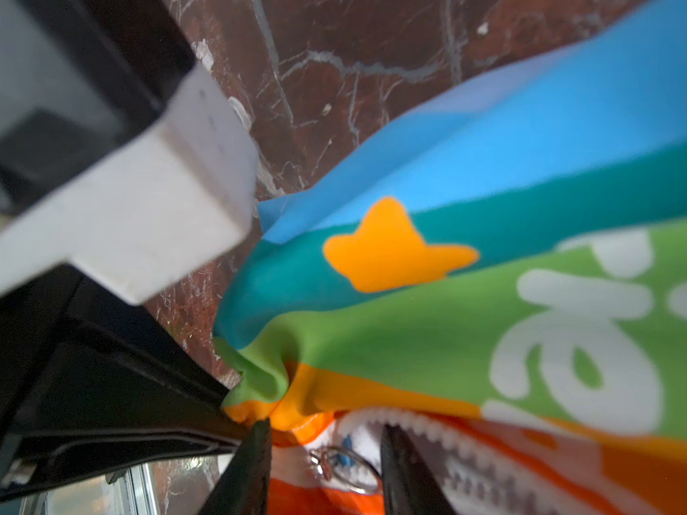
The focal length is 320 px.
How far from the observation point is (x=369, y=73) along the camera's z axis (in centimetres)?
11.3

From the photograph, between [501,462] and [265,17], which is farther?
[265,17]

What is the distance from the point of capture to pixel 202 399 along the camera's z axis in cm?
11.0

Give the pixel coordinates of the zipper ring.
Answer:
(343, 462)

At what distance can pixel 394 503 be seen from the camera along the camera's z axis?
7.3 centimetres

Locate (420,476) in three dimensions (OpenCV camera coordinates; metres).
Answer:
(0.015, 0.041, 0.066)

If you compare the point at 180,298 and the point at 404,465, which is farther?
the point at 180,298

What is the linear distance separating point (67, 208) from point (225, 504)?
2.28 inches

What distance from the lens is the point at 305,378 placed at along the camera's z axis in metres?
0.104

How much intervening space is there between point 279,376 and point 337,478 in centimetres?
3.8

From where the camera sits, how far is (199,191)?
1.67 inches

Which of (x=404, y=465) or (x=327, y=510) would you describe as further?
(x=327, y=510)

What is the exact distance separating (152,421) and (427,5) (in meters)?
0.144

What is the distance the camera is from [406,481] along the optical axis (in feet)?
0.213

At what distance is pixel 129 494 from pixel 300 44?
0.333 meters

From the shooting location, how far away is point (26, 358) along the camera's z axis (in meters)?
0.070

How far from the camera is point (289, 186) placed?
0.140 m

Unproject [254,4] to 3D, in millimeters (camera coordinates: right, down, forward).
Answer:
(-47, -124, 161)
